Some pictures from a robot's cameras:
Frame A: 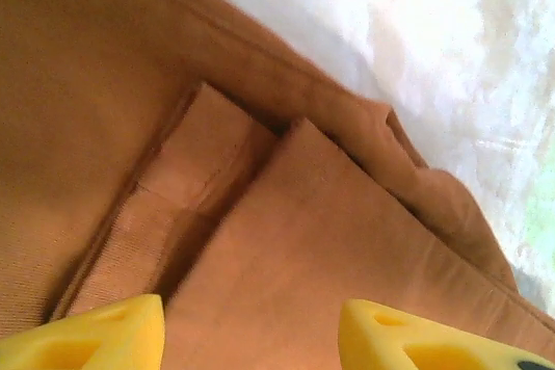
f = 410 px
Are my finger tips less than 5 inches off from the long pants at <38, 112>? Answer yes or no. Yes.
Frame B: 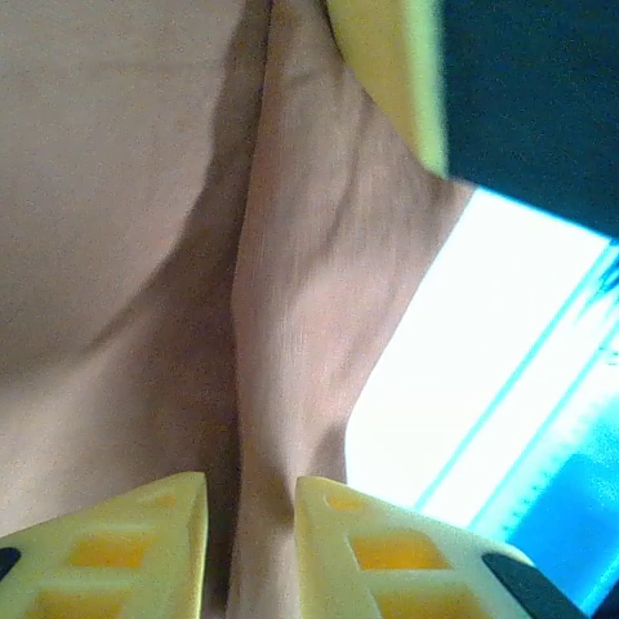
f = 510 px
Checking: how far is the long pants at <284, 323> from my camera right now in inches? Roughly 5.1 inches from the viewpoint.
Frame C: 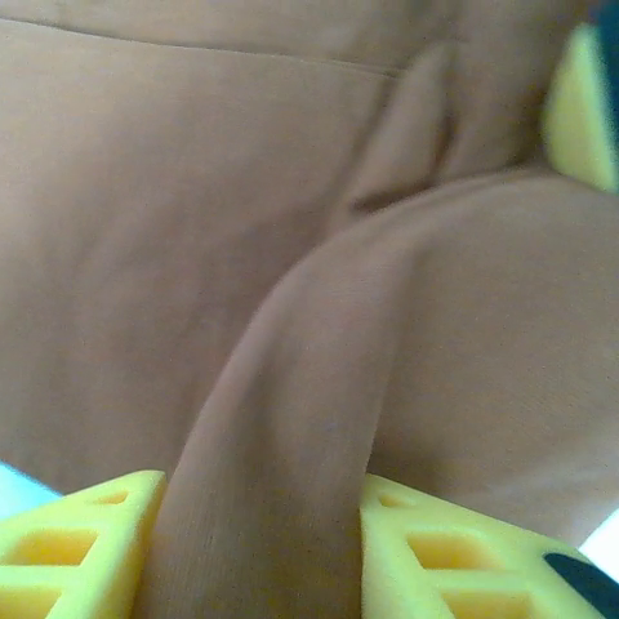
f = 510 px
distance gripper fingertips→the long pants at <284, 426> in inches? approx 0.7 inches
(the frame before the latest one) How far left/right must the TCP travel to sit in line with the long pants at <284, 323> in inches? Looks like 0.3 inches to the right.
